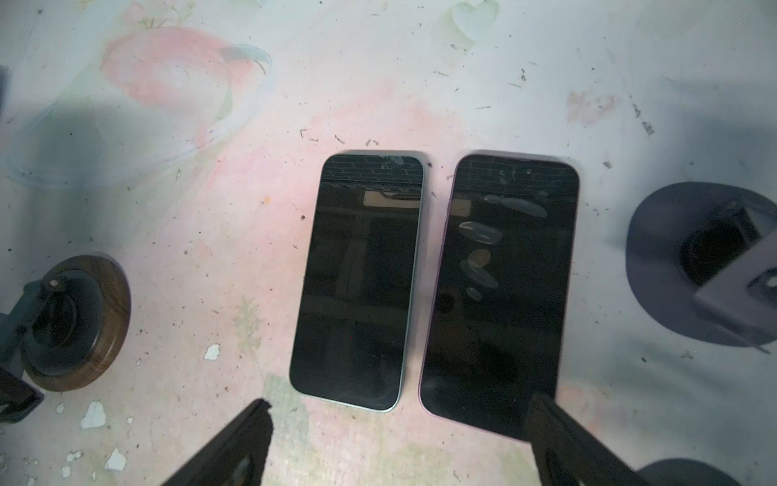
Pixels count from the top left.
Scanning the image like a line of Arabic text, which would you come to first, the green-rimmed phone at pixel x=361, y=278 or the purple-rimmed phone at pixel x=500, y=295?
the purple-rimmed phone

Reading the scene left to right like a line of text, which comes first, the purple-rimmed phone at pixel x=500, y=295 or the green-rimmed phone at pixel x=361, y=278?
the green-rimmed phone

